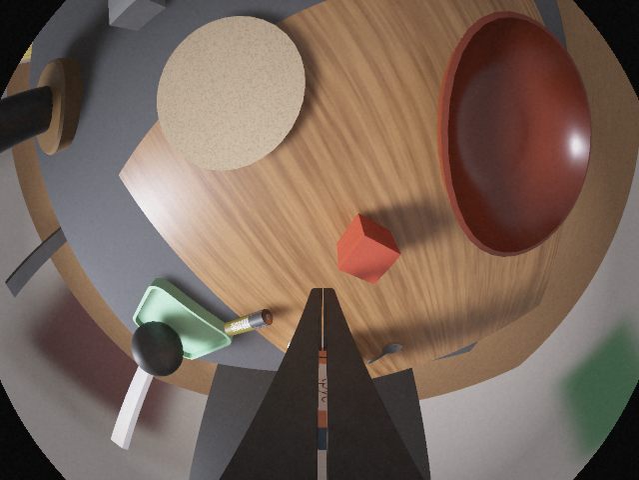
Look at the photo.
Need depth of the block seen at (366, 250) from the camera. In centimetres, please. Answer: 11 centimetres
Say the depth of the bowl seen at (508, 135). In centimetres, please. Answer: 8 centimetres
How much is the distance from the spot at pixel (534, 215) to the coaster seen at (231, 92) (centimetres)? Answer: 19 centimetres
